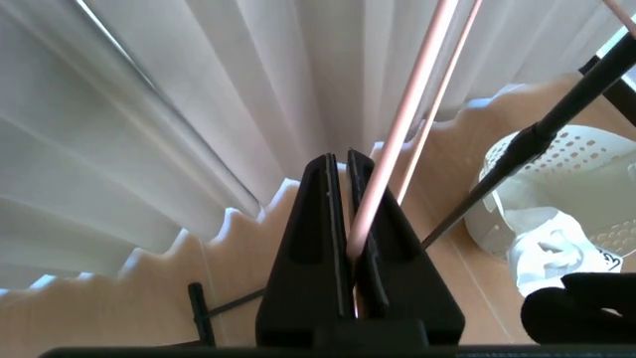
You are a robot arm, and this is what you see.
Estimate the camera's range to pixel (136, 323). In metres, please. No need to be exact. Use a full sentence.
In this image, the depth of pixel (136, 323) is roughly 1.09 metres.

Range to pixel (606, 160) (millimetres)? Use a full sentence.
Measured from the camera, pixel (606, 160) is 876 millimetres away.

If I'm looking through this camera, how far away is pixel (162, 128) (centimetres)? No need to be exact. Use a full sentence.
From where the picture was taken, pixel (162, 128) is about 67 centimetres away.

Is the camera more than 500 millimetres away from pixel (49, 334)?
Yes.

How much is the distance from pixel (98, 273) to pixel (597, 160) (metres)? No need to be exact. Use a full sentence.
Going straight from pixel (98, 273) to pixel (597, 160) covers 1.58 metres.

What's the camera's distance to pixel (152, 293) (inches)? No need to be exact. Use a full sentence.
Looking through the camera, pixel (152, 293) is about 44 inches away.

